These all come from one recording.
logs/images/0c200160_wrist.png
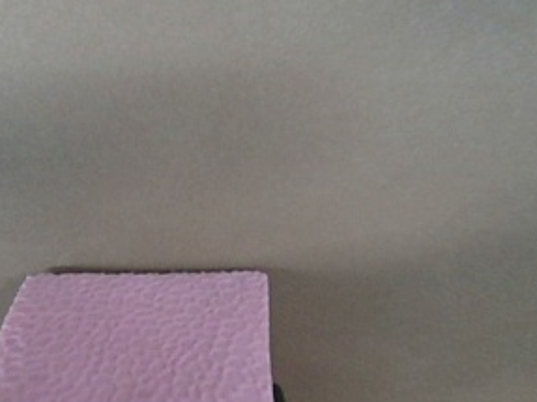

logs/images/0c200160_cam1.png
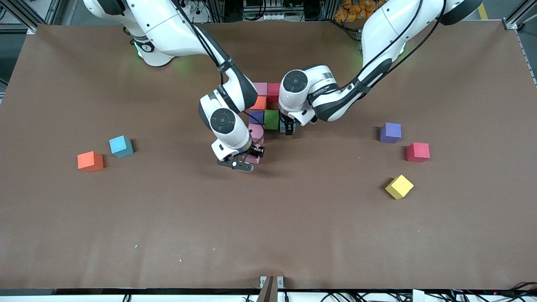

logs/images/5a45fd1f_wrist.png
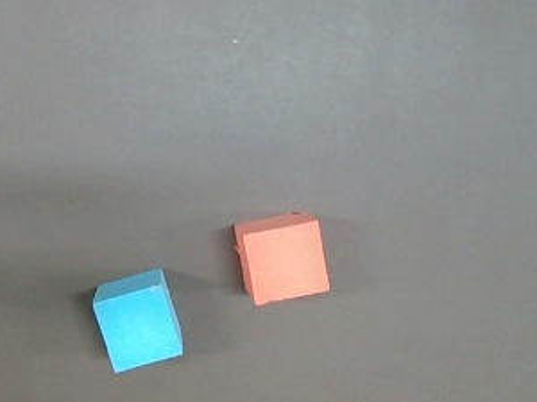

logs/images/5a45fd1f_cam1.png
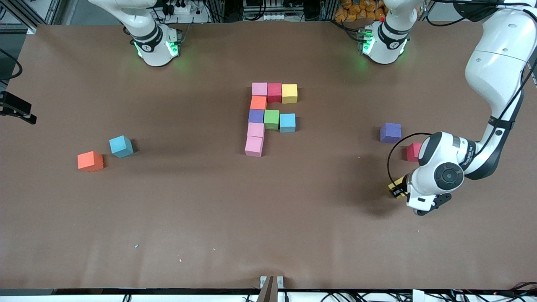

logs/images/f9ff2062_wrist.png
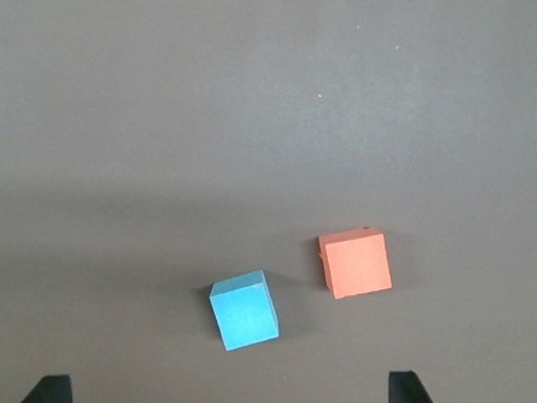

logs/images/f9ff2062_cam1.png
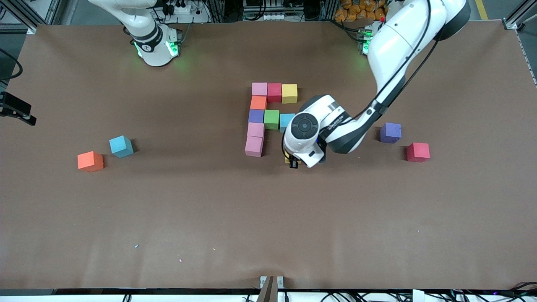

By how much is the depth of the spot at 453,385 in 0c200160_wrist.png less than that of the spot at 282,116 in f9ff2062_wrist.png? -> 40.6 cm.
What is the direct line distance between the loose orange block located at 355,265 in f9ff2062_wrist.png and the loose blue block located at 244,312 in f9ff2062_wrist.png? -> 12.6 cm.
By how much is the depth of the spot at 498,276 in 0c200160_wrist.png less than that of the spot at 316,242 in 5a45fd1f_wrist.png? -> 38.0 cm.
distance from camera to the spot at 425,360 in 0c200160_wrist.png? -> 19.2 cm.
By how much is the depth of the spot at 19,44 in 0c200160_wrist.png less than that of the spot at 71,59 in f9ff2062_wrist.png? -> 42.1 cm.
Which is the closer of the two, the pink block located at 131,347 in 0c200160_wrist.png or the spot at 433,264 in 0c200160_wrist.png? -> The pink block located at 131,347 in 0c200160_wrist.png.
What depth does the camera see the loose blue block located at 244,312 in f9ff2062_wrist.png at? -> 56.6 cm.
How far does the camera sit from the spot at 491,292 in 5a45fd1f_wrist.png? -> 65.7 cm.
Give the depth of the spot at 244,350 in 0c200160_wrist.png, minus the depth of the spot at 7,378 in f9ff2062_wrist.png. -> -48.2 cm.
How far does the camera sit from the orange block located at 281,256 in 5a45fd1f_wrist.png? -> 56.2 cm.
